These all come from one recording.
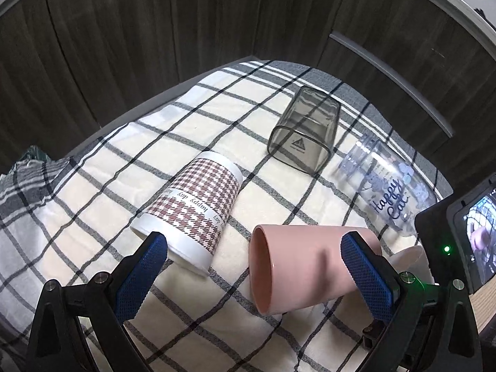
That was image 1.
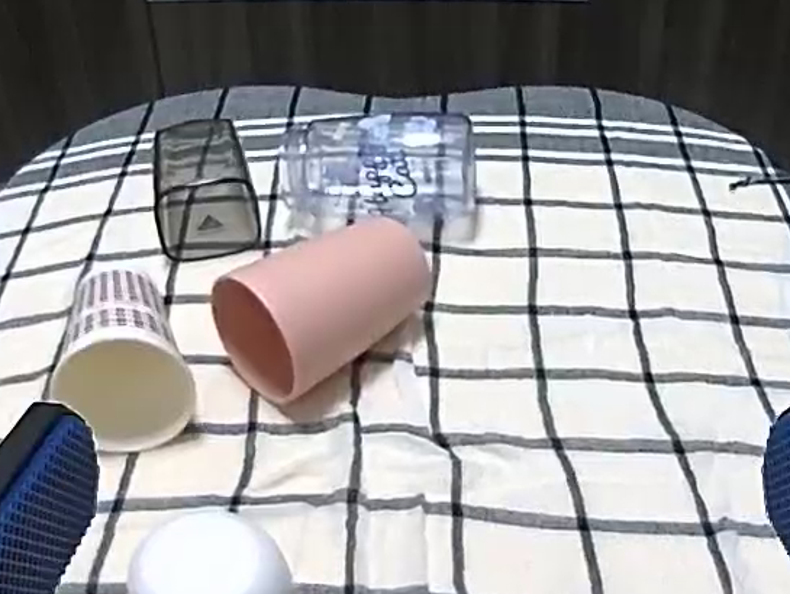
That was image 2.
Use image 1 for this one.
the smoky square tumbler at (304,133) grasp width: 6 cm
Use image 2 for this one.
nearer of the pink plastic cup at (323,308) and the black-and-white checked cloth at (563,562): The black-and-white checked cloth
